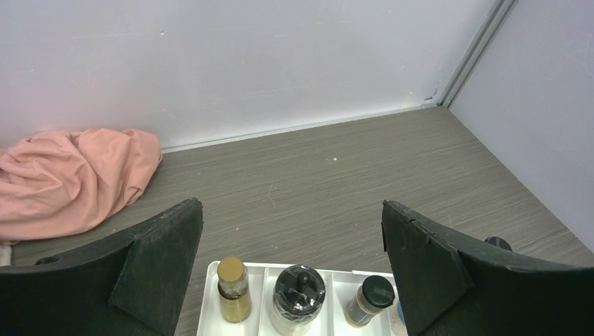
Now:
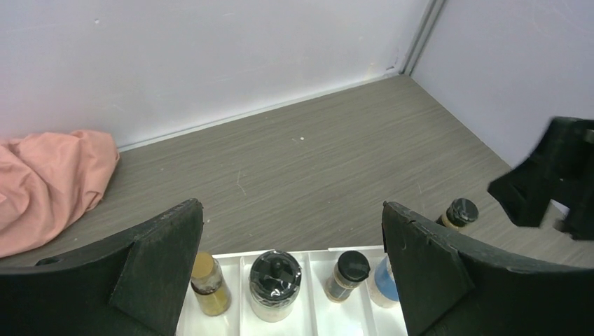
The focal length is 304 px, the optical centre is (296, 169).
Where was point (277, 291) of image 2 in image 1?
[299, 306]
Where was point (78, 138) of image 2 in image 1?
[129, 137]
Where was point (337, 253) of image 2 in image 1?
[362, 277]
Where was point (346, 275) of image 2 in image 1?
[370, 299]
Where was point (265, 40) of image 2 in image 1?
[310, 62]
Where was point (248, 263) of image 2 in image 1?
[272, 275]
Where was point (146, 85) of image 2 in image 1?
[195, 94]
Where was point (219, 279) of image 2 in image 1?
[245, 286]
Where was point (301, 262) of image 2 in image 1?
[325, 280]
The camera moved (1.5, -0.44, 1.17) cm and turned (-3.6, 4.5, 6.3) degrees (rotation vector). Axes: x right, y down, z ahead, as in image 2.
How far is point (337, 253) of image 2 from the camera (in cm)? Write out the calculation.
Match in image 1: (362, 277)
Lens distortion: small
Corrected for the turn = (362, 277) rotated by (3.6, -4.5, -6.3) degrees = (346, 248)
Disparity in x = 346 − 337 = 9 px, too small to triangulate
Depth ≈ 47.3 cm
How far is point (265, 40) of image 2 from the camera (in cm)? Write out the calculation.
Match in image 1: (310, 62)
Lens distortion: small
Corrected for the turn = (310, 62) rotated by (3.6, -4.5, -6.3) degrees = (273, 40)
Disparity in x = 273 − 265 = 8 px, too small to triangulate
Depth ≈ 58.5 cm
